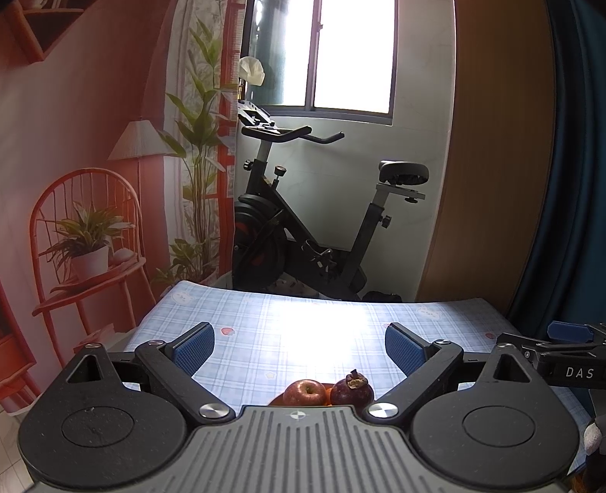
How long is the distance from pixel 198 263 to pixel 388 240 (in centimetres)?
95.0

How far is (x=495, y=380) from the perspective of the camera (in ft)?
0.20

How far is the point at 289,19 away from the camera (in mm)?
1387

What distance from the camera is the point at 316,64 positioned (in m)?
1.42

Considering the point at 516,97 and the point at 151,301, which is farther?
the point at 151,301

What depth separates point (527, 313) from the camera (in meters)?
0.64

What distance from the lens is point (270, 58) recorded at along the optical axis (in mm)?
1509

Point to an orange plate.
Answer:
(277,401)

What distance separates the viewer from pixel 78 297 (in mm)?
664

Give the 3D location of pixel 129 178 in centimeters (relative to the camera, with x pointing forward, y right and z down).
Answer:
(77.0, -54.3, -22.1)

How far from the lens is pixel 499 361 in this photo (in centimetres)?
7.4

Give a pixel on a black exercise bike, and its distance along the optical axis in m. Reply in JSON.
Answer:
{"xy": [302, 230], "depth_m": 1.284}

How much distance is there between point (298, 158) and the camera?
1.49 meters

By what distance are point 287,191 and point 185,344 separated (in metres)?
1.50

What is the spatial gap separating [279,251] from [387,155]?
0.70 meters

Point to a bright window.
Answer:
(354,55)

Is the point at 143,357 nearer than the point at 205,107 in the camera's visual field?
Yes

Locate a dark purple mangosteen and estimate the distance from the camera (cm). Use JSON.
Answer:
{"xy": [351, 389], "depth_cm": 32.2}

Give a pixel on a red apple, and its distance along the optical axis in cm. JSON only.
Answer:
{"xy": [303, 392], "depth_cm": 35.2}

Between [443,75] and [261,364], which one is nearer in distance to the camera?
[261,364]

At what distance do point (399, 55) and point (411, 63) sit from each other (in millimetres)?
74

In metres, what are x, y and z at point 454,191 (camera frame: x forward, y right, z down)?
(0.694, 0.411, -0.151)
